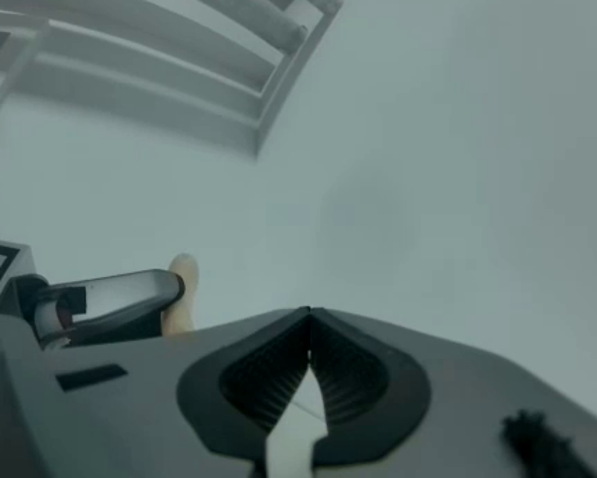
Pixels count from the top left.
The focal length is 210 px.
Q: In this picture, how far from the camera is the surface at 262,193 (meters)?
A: Estimated at 0.718 m.
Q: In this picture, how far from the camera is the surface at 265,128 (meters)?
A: Estimated at 0.756 m.
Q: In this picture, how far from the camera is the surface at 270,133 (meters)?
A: Estimated at 0.715 m.
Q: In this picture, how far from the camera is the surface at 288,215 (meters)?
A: Estimated at 0.592 m.
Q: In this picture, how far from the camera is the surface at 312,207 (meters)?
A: Estimated at 0.518 m.
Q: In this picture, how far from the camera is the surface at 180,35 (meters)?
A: Estimated at 0.531 m.
